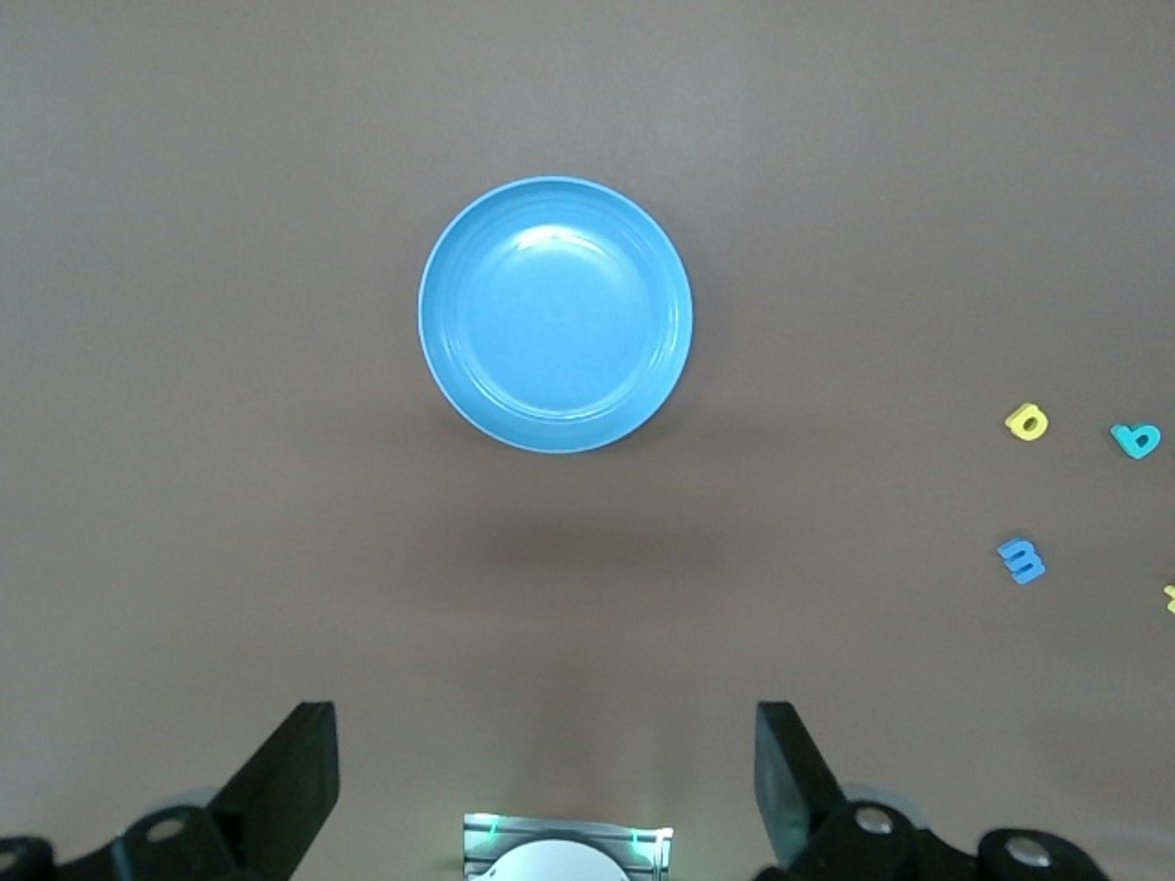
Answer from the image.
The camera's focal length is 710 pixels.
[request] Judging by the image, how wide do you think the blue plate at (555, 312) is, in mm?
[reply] 198 millimetres
